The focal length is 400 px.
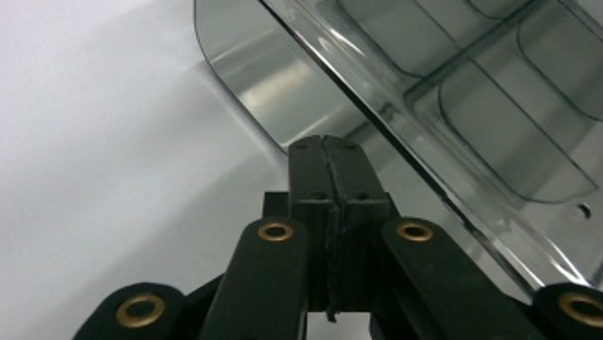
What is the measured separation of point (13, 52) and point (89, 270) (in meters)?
0.07

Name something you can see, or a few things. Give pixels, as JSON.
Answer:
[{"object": "box", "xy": [474, 85]}]

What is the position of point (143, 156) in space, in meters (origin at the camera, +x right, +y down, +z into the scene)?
(-0.047, -0.004, 0.120)

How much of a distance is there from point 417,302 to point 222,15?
12.2 centimetres

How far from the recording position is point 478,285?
0.06 m

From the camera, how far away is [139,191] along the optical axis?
0.378 ft

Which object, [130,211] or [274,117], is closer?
[130,211]

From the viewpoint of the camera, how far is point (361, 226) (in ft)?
0.27

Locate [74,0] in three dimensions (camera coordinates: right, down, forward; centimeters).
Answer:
(-7.6, -5.7, 13.6)

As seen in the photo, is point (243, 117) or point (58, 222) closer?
point (58, 222)

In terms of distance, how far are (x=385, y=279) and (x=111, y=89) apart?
0.336 feet

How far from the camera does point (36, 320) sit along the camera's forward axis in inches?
3.74

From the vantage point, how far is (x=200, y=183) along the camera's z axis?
0.397 feet

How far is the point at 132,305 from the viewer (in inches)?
2.40

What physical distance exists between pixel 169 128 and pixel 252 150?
2.7cm

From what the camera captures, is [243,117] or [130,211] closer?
[130,211]

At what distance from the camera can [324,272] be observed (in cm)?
8.2

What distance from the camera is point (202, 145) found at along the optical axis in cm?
12.6
